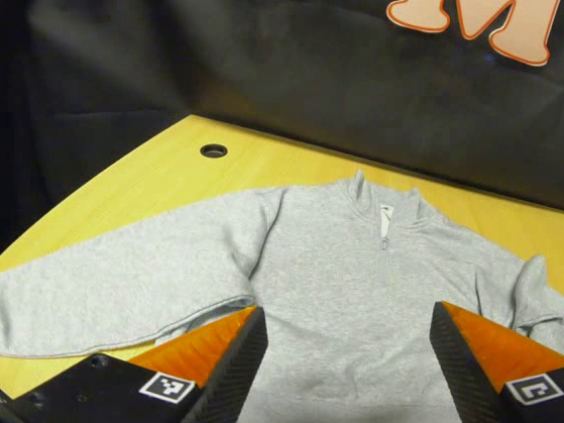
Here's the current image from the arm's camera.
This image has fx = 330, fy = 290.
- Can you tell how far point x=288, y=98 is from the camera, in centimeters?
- 59.2cm
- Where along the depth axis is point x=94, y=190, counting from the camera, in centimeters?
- 46.1cm
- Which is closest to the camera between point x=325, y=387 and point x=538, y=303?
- point x=325, y=387
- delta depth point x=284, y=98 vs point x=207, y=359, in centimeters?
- 49.2cm
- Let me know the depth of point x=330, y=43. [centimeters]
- 48.8cm
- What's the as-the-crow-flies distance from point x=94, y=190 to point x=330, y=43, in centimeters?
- 48.6cm
